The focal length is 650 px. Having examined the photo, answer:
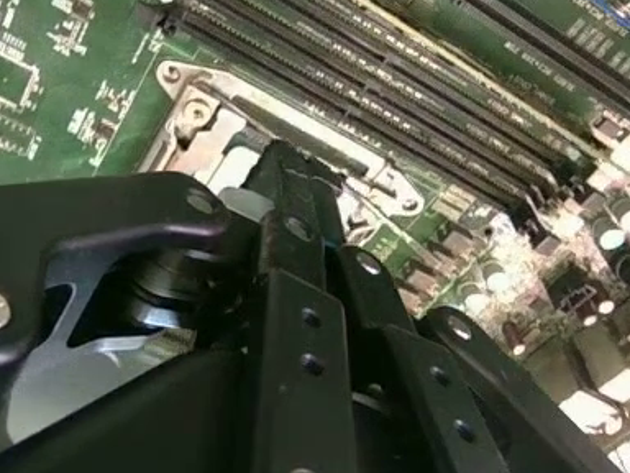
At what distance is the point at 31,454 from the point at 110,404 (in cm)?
1.2

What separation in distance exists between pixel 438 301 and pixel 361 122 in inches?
3.42

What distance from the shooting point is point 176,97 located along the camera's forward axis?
0.668ft

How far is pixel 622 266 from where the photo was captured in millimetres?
246

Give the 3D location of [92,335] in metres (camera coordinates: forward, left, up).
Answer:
(0.100, 0.035, -0.016)

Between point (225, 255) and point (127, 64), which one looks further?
point (127, 64)

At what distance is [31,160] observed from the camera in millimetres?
217

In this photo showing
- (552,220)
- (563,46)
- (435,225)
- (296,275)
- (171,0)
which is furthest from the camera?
(435,225)

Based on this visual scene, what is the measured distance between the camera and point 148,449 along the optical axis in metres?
0.07

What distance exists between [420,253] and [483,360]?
0.14 metres

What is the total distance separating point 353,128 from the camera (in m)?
0.21

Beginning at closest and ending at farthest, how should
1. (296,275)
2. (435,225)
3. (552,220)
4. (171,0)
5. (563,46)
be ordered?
(296,275)
(171,0)
(563,46)
(552,220)
(435,225)

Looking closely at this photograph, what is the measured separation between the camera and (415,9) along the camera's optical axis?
19.3 cm

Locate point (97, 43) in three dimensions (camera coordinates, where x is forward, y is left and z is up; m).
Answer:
(0.194, 0.067, 0.060)

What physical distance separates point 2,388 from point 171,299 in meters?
0.04

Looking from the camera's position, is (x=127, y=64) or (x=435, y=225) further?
(x=435, y=225)

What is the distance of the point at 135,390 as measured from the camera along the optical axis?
74 millimetres

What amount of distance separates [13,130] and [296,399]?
17.6 centimetres

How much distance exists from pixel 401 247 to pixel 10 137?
0.474 feet

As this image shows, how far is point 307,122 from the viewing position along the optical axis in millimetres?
211

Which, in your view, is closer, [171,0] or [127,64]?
[171,0]

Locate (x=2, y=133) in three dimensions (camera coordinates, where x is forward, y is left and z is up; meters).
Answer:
(0.211, 0.106, 0.035)

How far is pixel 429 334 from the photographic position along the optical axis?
0.12m
